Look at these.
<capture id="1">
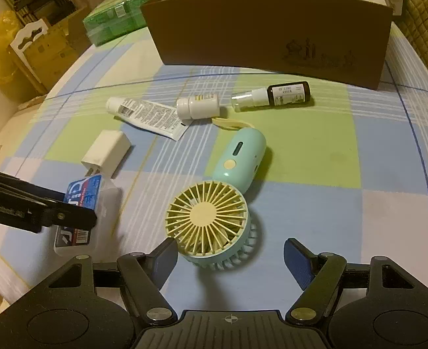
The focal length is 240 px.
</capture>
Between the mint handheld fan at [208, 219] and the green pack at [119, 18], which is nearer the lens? the mint handheld fan
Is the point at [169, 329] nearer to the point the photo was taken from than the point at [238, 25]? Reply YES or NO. YES
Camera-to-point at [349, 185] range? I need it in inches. 7.7 inches
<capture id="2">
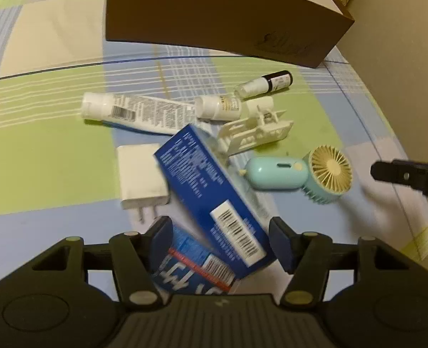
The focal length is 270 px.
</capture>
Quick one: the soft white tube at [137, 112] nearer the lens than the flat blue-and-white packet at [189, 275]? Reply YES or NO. NO
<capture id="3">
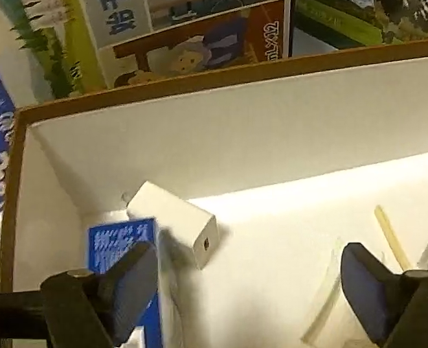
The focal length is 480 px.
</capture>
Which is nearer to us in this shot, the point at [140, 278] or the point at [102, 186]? the point at [140, 278]
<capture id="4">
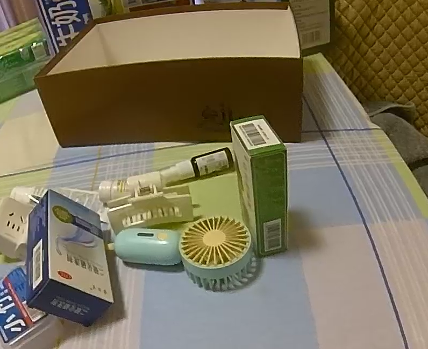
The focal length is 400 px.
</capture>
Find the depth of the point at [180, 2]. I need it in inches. 27.6 inches
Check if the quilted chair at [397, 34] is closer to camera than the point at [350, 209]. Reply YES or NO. NO
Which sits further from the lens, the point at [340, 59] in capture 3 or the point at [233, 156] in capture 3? the point at [233, 156] in capture 3
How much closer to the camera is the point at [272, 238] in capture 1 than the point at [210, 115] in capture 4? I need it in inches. 12.6 inches
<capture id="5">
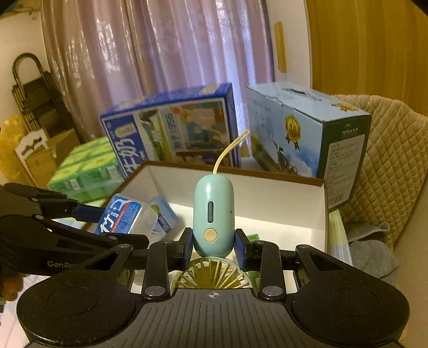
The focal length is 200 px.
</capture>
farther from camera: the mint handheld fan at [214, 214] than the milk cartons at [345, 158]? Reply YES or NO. NO
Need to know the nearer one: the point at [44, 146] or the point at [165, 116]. the point at [165, 116]
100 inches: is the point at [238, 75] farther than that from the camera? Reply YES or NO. NO
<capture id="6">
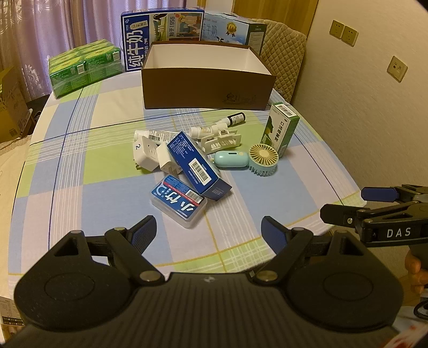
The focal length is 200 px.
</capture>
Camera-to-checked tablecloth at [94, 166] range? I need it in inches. 14.6 inches
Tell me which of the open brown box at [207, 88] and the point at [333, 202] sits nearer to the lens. the point at [333, 202]
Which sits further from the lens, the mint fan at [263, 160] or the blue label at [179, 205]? the mint fan
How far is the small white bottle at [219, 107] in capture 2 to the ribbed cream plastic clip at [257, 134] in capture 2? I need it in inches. 1.9 inches
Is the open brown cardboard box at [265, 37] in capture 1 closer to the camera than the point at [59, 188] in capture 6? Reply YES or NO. YES
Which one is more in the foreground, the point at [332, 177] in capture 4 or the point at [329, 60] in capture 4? the point at [332, 177] in capture 4
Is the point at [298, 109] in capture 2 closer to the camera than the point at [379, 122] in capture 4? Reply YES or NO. YES
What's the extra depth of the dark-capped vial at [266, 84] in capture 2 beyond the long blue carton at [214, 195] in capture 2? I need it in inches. 5.5 inches
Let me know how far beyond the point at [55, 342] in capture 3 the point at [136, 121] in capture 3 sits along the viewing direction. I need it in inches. 7.7 inches
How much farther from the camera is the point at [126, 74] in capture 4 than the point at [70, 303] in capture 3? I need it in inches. 15.3 inches
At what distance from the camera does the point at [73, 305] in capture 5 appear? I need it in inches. 1.6 inches
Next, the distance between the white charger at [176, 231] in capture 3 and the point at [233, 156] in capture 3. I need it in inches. 2.4 inches
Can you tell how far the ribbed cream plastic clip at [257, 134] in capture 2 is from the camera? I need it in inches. 10.8 inches
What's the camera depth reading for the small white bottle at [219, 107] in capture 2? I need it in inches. 10.9 inches
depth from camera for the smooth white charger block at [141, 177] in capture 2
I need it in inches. 8.7 inches
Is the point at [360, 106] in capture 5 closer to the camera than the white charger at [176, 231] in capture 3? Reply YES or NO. NO
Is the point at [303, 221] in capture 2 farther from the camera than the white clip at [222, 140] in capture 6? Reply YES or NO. NO
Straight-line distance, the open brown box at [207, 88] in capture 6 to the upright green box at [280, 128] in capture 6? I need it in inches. 8.5 inches
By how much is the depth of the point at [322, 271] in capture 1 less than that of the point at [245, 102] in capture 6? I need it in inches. 17.6 inches
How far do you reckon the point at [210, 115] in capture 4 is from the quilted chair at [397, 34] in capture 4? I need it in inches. 24.2 inches
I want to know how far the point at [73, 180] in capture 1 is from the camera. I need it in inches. 11.4 inches
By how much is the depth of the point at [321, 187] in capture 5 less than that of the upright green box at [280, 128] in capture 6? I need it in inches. 4.0 inches
